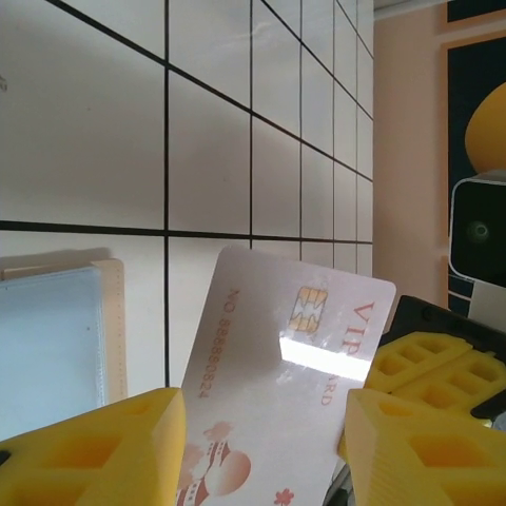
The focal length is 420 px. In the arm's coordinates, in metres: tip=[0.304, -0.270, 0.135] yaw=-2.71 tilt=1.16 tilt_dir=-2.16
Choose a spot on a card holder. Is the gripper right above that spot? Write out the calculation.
Card holder: pixel (14, 348)
Spot straight below the gripper: (215, 398)
Error right in the image ≈ 0.014 m (measured parallel to the ground, though from here the point appears left of the landing spot)
Error up in the image ≈ 0.001 m
Image right, in the arm's axes = (cos(yaw), sin(yaw)) = (cos(-2.71), sin(-2.71)) = (-0.908, -0.418)
Image up, in the arm's axes = (-sin(yaw), cos(yaw)) = (0.418, -0.908)
Move = error right × image right + error up × image up = 0.014 × (-0.908, -0.418) + 0.001 × (0.418, -0.908) = (-0.012, -0.007) m
Target = tip + move = (0.304, -0.270) + (-0.012, -0.007) = (0.292, -0.277) m
Distance to move = √((-0.012)² + (-0.007)²) = 0.014 m
Lined up (within 0.02 m)? 0.014 < 0.02, so yes
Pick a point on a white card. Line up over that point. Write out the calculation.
White card: pixel (288, 336)
Spot straight below the gripper: (215, 398)
Error right in the image ≈ 0.010 m
Error up in the image ≈ 0.015 m
Image right, in the arm's axes = (cos(yaw), sin(yaw)) = (cos(-2.71), sin(-2.71)) = (-0.908, -0.418)
Image up, in the arm's axes = (-sin(yaw), cos(yaw)) = (0.418, -0.908)
Move = error right × image right + error up × image up = 0.010 × (-0.908, -0.418) + 0.015 × (0.418, -0.908) = (-0.003, -0.018) m
Target = tip + move = (0.304, -0.270) + (-0.003, -0.018) = (0.301, -0.288) m
Distance to move = √((-0.003)² + (-0.018)²) = 0.018 m
Lined up to begin with (within 0.02 m)? 0.018 < 0.02, so yes
